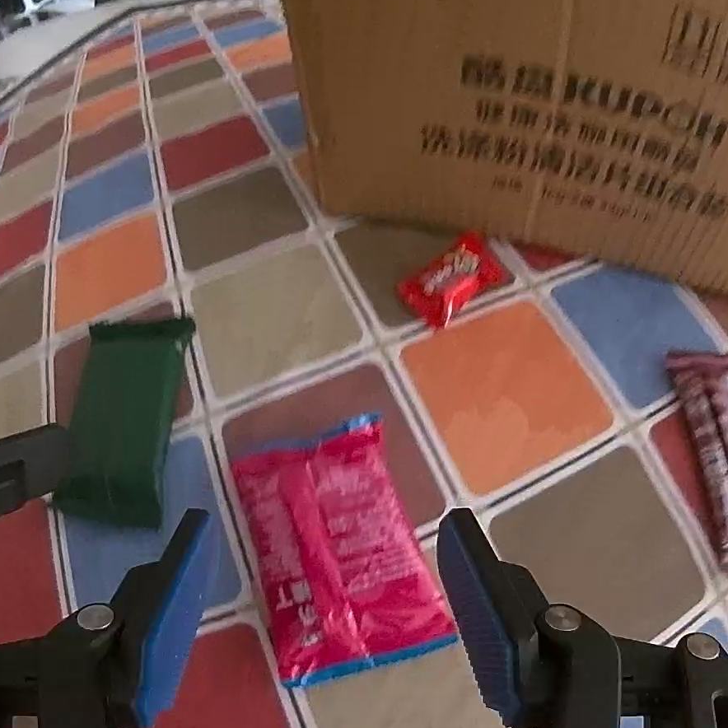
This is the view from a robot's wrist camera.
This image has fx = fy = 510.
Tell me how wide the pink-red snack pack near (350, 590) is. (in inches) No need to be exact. 2 in
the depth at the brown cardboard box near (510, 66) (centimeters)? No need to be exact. 14 cm
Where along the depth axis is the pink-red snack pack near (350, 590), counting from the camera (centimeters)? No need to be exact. 14 cm
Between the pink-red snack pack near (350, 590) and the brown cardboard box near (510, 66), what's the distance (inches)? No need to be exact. 7 in
